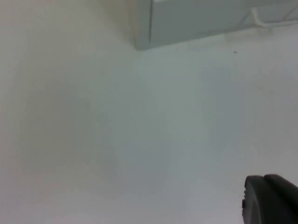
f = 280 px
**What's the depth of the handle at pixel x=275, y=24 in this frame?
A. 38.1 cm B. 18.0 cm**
A

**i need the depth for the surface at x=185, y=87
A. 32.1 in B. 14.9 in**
B

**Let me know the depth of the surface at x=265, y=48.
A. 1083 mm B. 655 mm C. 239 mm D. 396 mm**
D

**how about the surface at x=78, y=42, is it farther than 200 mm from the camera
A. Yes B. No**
A

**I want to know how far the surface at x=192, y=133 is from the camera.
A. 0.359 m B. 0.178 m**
A

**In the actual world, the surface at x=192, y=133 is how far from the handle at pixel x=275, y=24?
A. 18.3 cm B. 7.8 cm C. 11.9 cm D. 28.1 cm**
A

